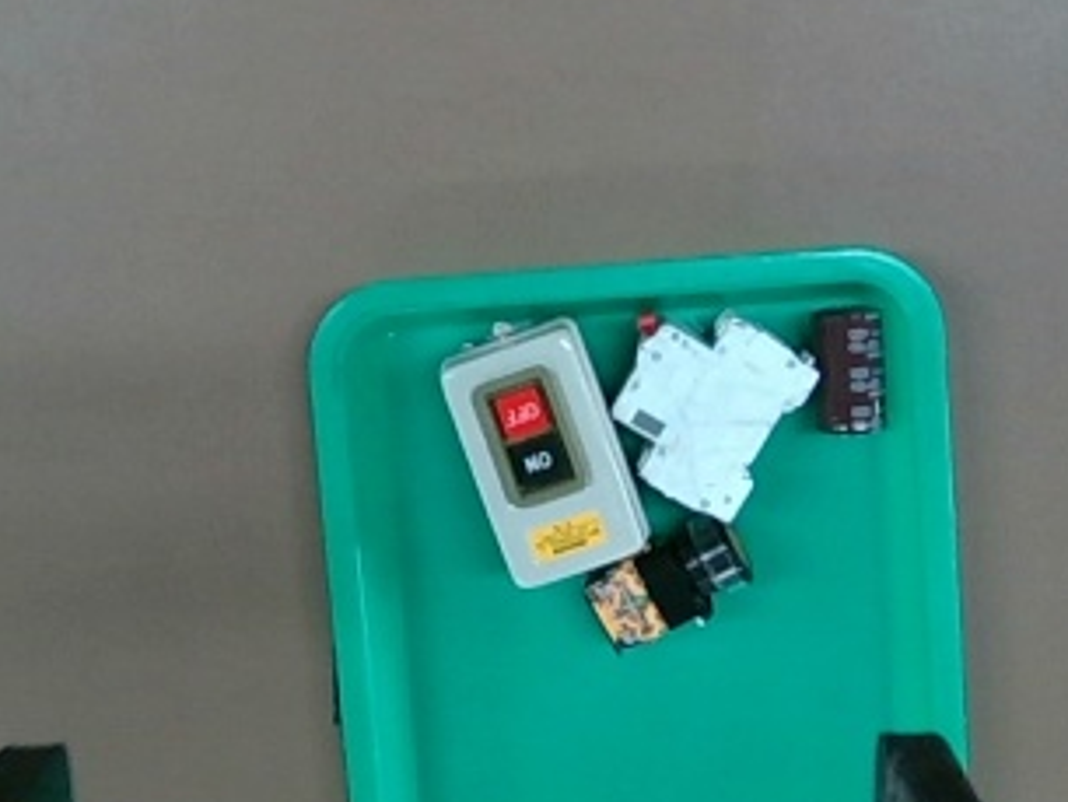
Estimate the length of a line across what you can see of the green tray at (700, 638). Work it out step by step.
Physical span ≈ 26.3 cm
Endpoints: (338, 660), (960, 623)
Span in pixels = √((960 - 338)² + (660 - 623)²) = 623 px
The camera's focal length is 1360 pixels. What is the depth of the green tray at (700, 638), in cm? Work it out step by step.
Depth = focal length · physical span / span in pixels = 1360 · 26.3 / 623 = 57.4 cm
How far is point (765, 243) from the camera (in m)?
0.581
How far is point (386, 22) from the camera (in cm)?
57.8
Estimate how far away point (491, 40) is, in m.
0.577
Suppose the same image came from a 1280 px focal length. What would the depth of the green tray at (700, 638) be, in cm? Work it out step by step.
Depth = focal length · physical span / span in pixels = 1280 · 26.3 / 623 = 54.0 cm
